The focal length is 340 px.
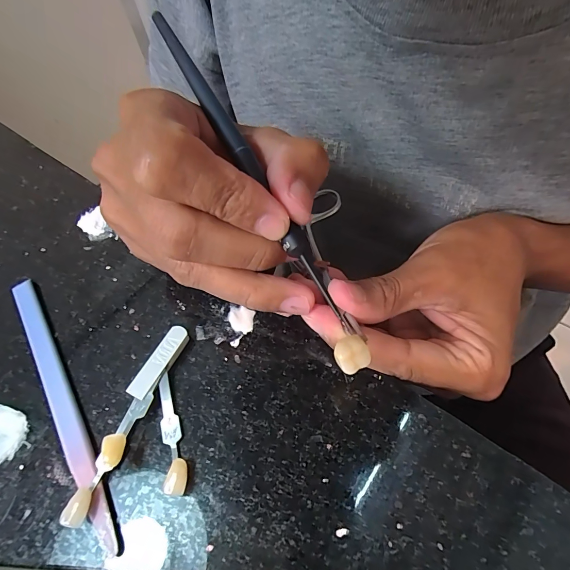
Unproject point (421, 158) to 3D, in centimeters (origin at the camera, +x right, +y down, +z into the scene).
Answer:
(8.0, -7.4, 19.9)

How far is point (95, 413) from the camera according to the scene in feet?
0.47

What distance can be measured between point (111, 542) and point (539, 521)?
141mm

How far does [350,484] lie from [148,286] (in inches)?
5.10

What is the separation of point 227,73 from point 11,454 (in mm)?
257

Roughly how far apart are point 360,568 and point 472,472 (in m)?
0.05

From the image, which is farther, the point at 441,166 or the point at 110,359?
the point at 441,166

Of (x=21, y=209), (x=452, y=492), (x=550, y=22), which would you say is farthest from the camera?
(x=21, y=209)

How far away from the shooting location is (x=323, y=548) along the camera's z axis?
11.1cm

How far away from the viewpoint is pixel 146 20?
131.0 cm

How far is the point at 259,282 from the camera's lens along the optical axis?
0.13 m

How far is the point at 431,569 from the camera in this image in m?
0.10

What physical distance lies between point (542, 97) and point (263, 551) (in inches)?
8.53

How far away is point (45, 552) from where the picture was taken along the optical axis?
0.387 ft

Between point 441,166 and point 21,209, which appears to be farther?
point 21,209

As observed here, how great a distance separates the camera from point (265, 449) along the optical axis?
0.13 metres

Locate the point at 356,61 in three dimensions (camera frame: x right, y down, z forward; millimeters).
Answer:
(38, -117, 178)

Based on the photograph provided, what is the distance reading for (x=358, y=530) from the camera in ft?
0.37

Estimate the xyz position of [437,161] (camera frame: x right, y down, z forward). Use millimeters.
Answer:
(88, -71, 195)

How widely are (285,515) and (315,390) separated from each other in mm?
44

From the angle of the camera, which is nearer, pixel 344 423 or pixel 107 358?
pixel 344 423

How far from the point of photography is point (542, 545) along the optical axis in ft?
0.35

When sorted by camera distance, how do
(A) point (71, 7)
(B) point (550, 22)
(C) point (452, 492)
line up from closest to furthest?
(C) point (452, 492) → (B) point (550, 22) → (A) point (71, 7)
